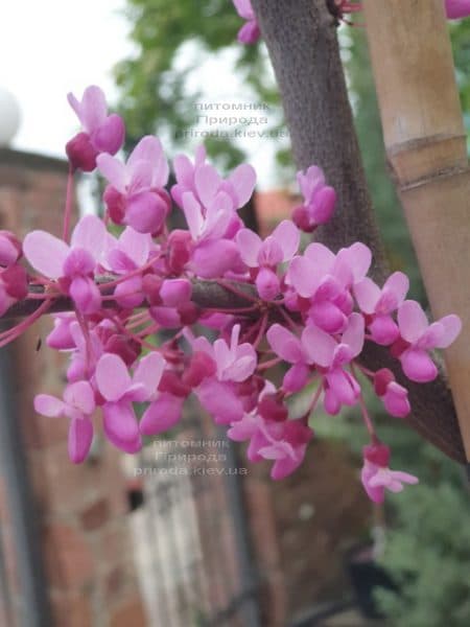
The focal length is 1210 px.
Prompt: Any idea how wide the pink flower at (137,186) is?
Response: 0.9 cm

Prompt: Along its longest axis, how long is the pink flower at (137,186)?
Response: 1.4 cm

